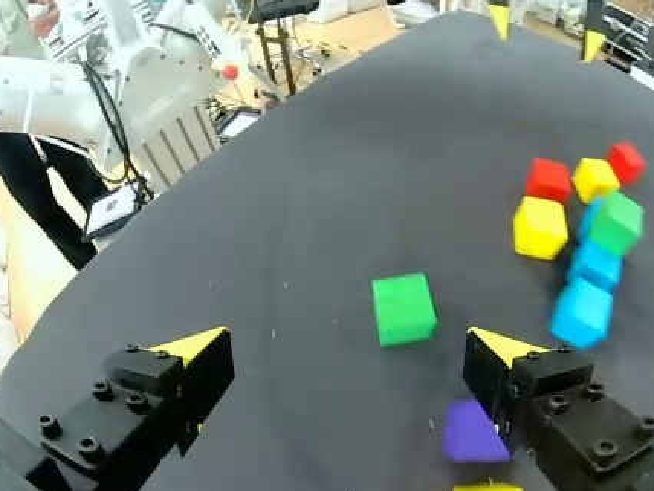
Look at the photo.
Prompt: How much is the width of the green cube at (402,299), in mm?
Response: 31 mm.

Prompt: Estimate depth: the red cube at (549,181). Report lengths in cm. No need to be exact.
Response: 22 cm.

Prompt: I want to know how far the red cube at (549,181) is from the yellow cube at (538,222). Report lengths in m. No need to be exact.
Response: 0.05 m.

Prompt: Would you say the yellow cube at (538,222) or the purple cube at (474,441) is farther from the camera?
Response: The yellow cube.

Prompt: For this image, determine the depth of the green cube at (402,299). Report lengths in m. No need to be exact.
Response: 0.17 m.

